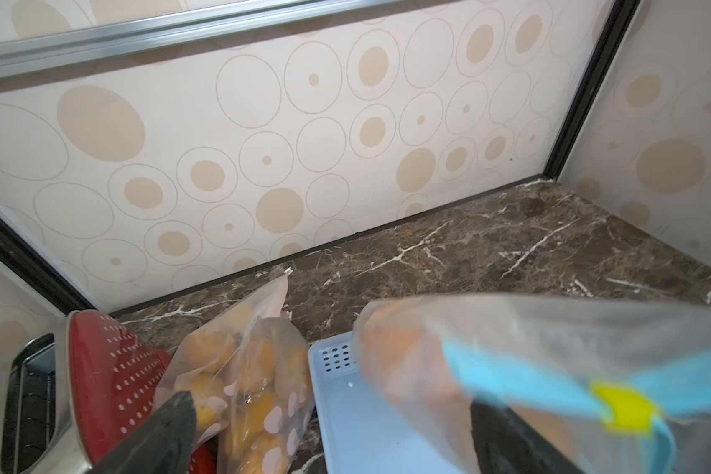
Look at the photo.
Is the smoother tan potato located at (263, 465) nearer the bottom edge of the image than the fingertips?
Yes.
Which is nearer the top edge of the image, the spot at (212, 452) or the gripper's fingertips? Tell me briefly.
The gripper's fingertips are nearer the top of the image than the spot at (212, 452).
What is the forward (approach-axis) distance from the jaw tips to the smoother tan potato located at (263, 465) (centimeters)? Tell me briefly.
About 9.9 cm, forward only.
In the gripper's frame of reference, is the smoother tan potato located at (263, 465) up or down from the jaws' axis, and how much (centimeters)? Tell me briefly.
Target offset 22.9 cm down.
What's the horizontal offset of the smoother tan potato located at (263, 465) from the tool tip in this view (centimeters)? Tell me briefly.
7.2 cm to the left, roughly.
